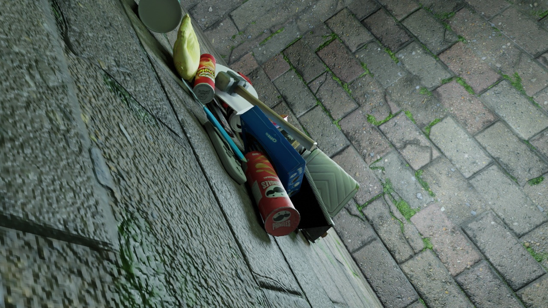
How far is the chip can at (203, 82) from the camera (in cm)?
101.9
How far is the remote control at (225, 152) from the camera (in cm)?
83.2
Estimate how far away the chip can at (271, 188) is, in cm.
85.6
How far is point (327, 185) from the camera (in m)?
1.19
